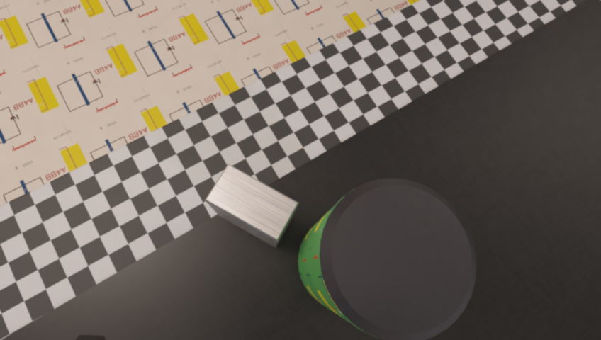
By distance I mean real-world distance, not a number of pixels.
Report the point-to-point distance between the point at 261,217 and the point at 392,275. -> 85 millimetres
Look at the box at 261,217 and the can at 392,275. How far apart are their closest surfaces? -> 14 millimetres
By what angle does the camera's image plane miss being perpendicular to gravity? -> 16 deg
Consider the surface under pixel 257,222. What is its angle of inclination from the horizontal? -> 0 deg
